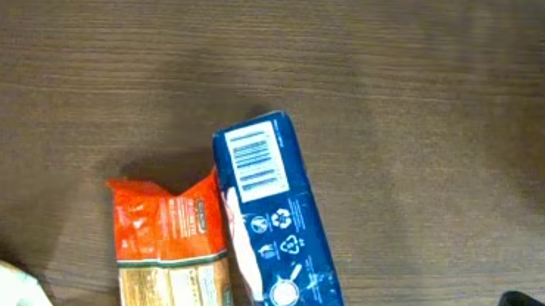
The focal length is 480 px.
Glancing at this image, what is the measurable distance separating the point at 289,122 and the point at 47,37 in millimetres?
226

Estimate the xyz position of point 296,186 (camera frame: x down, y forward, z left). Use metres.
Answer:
(0.021, 0.300, -0.015)

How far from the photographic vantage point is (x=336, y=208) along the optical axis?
1.227ft

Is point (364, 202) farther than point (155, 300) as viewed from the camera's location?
Yes

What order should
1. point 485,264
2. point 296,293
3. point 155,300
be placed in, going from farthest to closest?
point 485,264 > point 155,300 > point 296,293

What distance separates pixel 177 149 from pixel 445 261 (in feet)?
0.74

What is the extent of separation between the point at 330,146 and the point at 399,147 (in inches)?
2.12

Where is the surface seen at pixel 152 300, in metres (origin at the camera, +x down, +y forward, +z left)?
(0.105, 0.337, 0.085)

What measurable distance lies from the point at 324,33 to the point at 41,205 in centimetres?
26.6

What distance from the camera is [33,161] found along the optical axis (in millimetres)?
382

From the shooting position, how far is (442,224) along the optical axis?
371mm

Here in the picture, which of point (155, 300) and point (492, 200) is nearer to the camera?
point (155, 300)

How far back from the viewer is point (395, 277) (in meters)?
0.37

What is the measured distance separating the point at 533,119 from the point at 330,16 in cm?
17.8

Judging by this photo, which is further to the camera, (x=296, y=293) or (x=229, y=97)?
(x=229, y=97)

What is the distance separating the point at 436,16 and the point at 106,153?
286 mm

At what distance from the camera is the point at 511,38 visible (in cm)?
38.1

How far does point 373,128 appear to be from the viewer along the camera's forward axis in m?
0.38

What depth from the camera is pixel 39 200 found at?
1.244 feet

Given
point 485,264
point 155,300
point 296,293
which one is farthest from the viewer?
point 485,264

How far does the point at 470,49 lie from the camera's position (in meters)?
0.38

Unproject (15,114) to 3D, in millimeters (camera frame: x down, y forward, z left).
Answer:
(-32, 385, 211)

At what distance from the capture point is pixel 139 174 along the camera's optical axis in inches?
14.93
